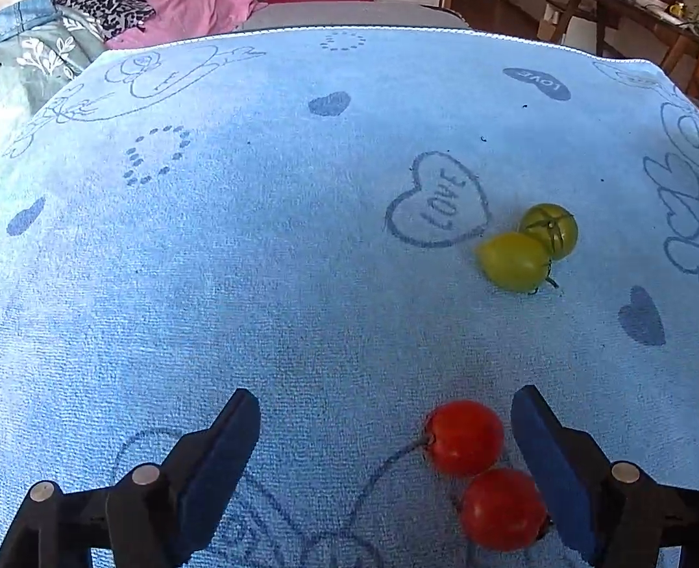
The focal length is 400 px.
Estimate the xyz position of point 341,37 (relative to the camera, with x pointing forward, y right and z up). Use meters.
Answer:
(0.388, -0.014, 0.275)

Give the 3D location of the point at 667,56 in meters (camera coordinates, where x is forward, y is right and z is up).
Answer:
(1.071, 1.309, 0.980)

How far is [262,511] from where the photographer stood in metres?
0.119

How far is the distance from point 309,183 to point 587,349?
0.167 meters

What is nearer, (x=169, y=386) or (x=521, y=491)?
(x=521, y=491)

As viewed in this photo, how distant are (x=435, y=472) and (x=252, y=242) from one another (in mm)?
131

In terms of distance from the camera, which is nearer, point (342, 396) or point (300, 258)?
point (342, 396)

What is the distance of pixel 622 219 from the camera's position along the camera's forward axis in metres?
0.206

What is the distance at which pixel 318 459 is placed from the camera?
0.430 feet

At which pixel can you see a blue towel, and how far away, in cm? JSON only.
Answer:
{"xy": [259, 261], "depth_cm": 18.3}

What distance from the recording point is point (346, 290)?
174mm

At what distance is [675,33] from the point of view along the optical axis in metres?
0.977

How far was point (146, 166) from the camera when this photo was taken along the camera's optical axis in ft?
0.760

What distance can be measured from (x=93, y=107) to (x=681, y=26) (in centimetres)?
196.2

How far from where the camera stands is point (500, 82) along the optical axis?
315 mm

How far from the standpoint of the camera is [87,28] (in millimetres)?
693

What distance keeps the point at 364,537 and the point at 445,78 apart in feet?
1.123

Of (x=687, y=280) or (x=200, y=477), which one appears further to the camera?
(x=687, y=280)
